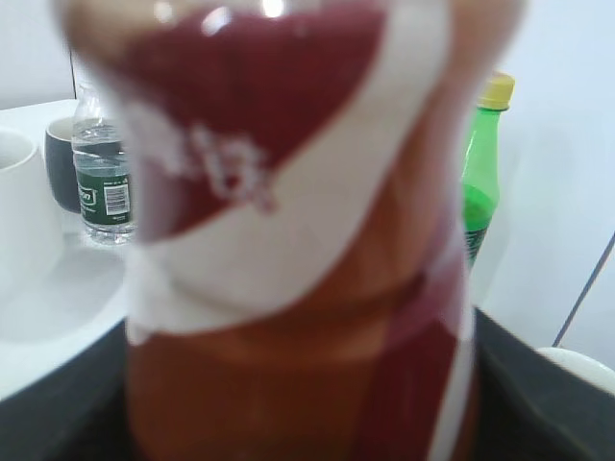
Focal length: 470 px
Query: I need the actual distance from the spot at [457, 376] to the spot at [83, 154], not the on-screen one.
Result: Just about 41.4 centimetres.
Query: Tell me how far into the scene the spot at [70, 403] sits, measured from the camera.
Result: The camera is 6.9 centimetres from the spot at [70, 403].
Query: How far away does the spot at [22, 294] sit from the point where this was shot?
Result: Roughly 42.2 centimetres.
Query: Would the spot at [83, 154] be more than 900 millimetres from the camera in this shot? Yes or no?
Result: no
